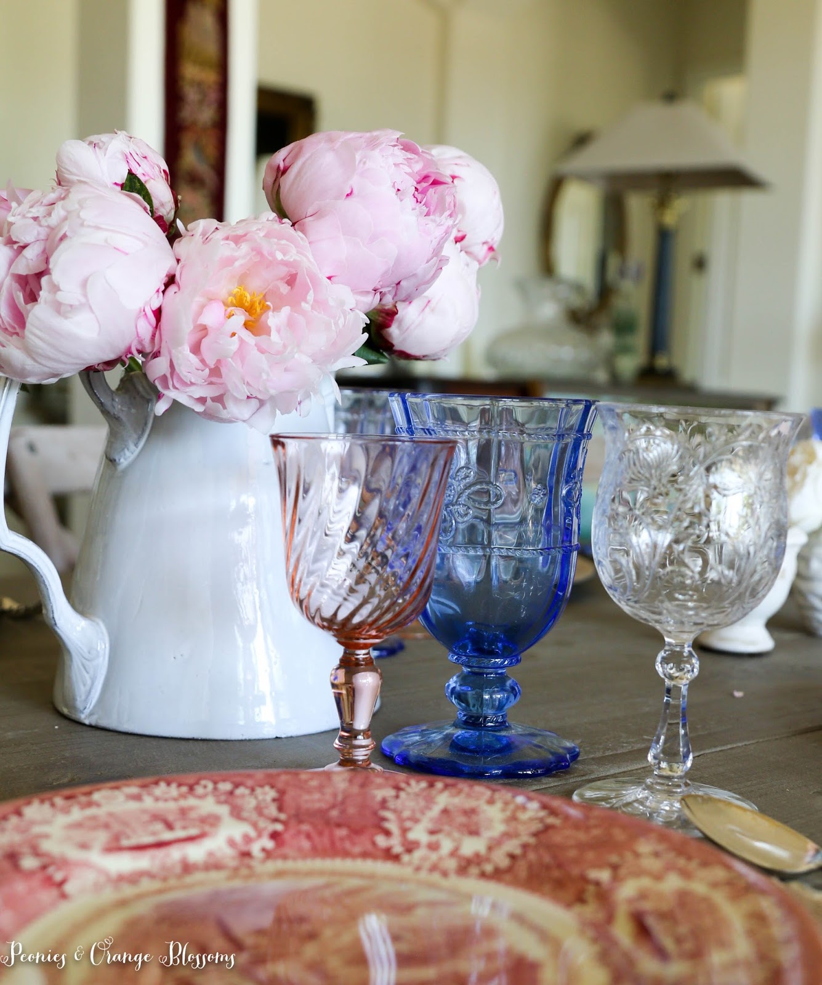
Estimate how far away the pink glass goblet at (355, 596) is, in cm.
48.9
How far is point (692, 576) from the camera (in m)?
0.542
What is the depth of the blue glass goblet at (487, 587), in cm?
58.3
